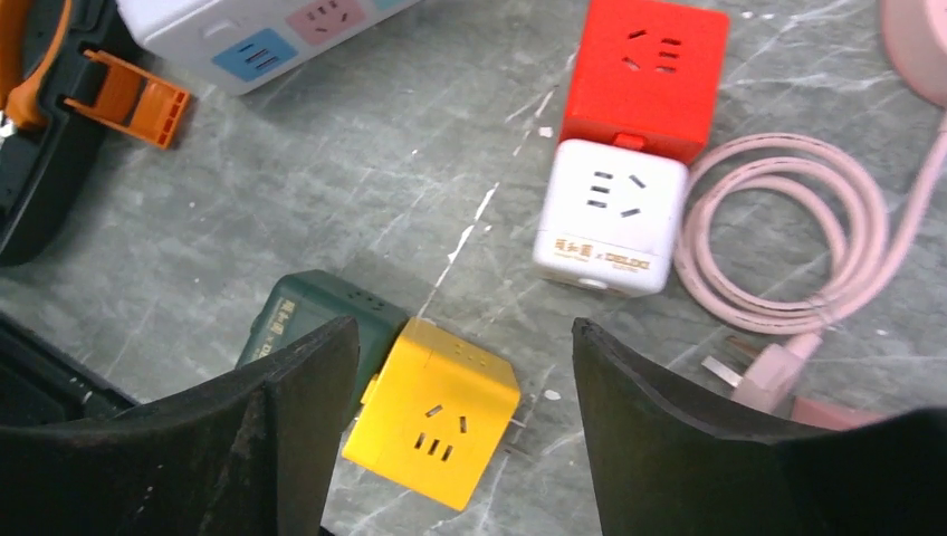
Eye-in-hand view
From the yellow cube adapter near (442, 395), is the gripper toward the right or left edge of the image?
right

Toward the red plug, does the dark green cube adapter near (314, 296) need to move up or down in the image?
up

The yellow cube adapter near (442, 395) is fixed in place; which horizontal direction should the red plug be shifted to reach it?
left

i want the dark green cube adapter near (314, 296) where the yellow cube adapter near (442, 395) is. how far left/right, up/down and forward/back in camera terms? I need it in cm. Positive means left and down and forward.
-5.7, 4.2, -0.7

